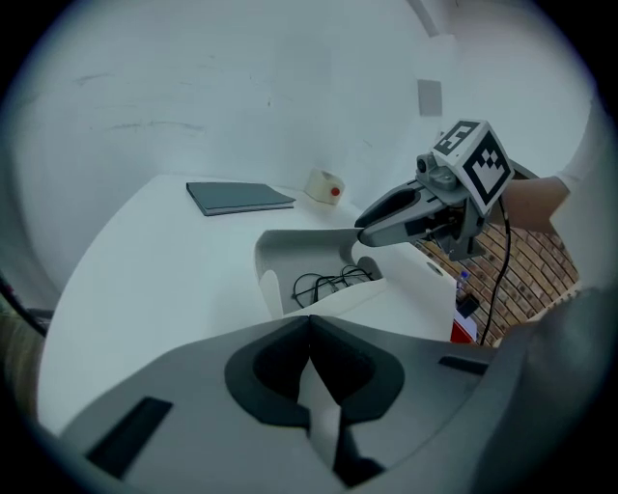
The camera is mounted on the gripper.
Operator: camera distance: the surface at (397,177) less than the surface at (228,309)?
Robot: No.
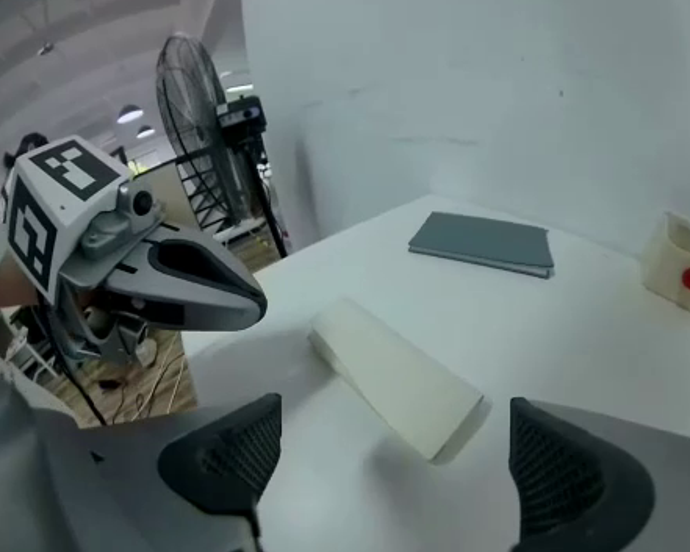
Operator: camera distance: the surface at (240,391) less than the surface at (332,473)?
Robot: No.
